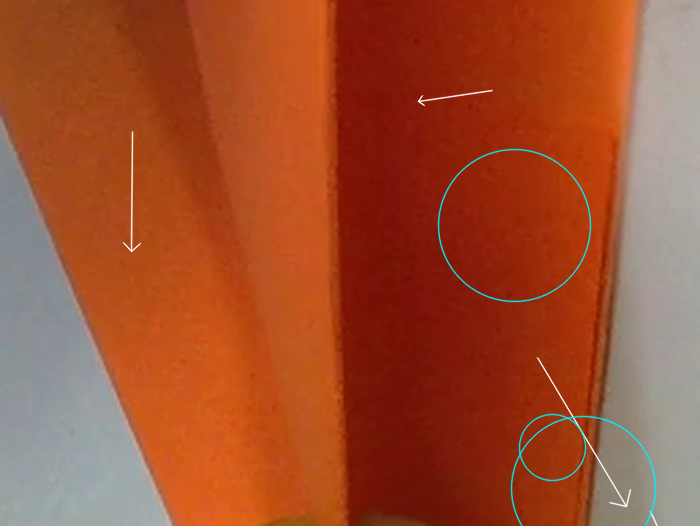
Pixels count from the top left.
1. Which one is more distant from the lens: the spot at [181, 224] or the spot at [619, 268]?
spot at [181, 224]
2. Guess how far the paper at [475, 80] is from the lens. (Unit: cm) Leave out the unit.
8.6
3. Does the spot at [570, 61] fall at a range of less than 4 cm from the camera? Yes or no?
No
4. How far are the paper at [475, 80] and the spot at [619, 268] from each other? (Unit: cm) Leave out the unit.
1.9
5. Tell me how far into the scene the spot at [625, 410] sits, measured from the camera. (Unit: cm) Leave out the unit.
8.3
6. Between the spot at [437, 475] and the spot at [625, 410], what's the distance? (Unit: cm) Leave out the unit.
1.8
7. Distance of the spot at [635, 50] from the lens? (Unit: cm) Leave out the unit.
8.0
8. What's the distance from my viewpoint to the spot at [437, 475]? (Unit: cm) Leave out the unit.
9.2
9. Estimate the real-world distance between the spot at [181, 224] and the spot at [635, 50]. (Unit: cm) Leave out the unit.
5.5
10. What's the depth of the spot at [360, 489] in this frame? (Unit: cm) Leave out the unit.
9.6
